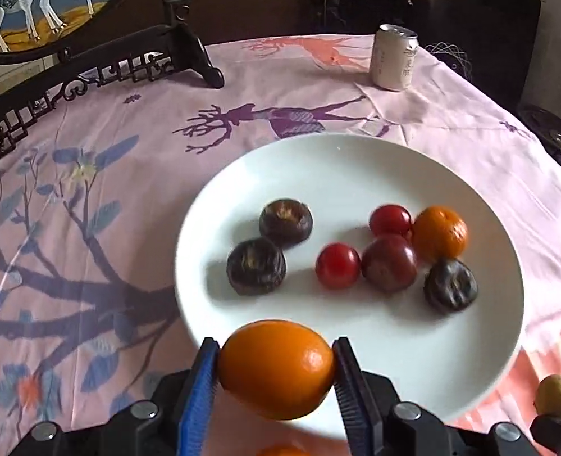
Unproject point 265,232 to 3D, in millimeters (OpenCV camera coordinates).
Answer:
(-11, 3, 251)

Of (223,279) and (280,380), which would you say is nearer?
(280,380)

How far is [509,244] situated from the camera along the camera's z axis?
232mm

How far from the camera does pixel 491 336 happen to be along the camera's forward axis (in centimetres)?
19.7

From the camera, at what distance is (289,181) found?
29.5 cm

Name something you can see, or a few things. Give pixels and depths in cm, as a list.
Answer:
- drink can (393,56): 41.9 cm
- white plate (347,170): 30.7 cm

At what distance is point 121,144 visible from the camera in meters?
0.36

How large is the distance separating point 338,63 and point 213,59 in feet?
0.67

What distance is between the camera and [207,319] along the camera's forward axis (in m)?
0.20

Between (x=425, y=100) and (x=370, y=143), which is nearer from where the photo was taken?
(x=370, y=143)

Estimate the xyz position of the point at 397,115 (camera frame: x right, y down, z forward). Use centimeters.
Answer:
(14.3, -14.0, 39.4)

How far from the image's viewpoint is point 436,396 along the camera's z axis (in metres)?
0.18

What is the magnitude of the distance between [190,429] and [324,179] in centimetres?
25.5

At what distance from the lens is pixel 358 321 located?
221 millimetres

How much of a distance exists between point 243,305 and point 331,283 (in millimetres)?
60

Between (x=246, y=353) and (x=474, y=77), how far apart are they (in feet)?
4.86

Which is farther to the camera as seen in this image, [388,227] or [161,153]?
[161,153]

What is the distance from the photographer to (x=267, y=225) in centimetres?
25.0
